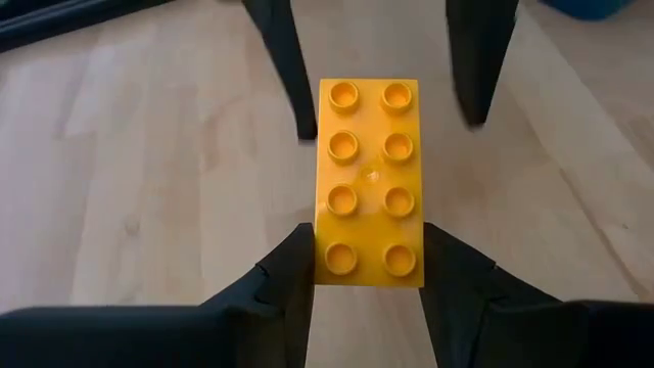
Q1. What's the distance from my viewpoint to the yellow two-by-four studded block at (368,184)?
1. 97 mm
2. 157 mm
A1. 1

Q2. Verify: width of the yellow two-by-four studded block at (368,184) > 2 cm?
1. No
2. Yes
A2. 2

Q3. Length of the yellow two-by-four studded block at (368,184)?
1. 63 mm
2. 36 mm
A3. 1

